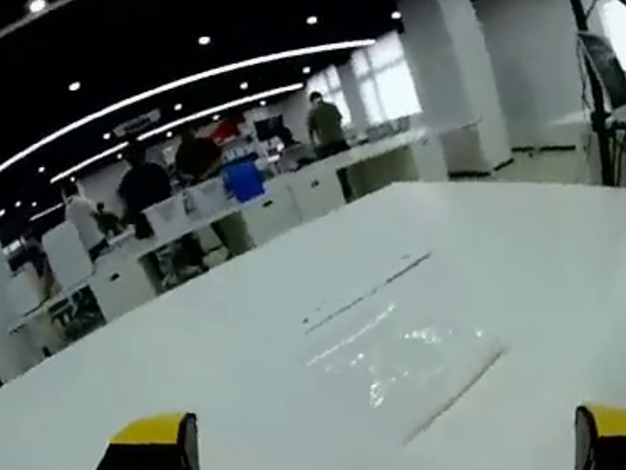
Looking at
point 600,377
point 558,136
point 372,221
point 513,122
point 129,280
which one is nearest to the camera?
point 600,377

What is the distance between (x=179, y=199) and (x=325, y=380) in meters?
2.161

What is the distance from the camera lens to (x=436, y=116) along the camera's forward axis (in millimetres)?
4693

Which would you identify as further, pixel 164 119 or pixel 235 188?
pixel 164 119

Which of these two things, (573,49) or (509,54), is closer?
(573,49)

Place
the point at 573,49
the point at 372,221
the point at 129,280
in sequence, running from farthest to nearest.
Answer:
the point at 573,49 > the point at 129,280 > the point at 372,221

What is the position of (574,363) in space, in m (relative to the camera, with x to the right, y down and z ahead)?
(0.259, 0.131, 0.268)

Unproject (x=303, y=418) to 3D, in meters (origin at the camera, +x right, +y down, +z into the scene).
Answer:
(-0.017, 0.204, 0.360)

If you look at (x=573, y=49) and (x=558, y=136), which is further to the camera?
(x=558, y=136)

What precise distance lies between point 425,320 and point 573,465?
0.954 ft

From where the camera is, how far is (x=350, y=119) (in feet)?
22.264

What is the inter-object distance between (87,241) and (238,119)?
3821 millimetres

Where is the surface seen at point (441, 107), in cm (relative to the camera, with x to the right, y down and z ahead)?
(174.1, -182.5, 455.0)

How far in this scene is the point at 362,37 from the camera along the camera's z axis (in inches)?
225.69

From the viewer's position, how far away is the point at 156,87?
14.892 ft

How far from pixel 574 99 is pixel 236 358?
5.141m

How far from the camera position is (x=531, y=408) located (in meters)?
0.250

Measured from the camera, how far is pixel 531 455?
0.675 ft

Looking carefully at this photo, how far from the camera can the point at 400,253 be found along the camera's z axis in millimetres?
700

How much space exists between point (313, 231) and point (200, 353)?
0.589 metres

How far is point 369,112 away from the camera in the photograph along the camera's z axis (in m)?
6.525

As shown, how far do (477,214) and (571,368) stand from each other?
0.535 metres

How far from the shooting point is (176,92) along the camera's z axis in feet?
18.946
